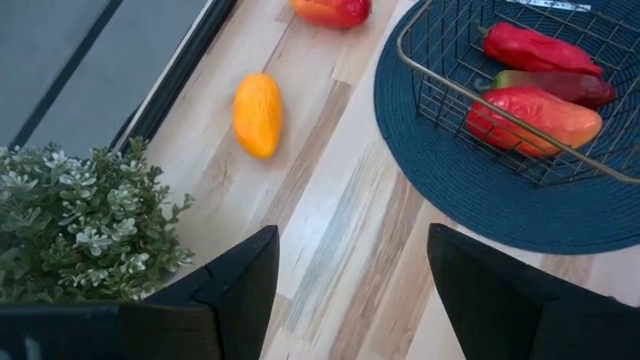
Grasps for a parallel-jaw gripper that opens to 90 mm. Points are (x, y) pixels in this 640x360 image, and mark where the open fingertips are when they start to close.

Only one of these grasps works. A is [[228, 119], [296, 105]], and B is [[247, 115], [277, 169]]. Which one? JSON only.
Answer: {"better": "A", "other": "finger_hits_object"}

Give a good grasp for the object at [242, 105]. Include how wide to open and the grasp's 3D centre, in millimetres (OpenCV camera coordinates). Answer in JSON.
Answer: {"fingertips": [[236, 144], [288, 94]], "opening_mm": 90, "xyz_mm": [-76, -80, 405]}

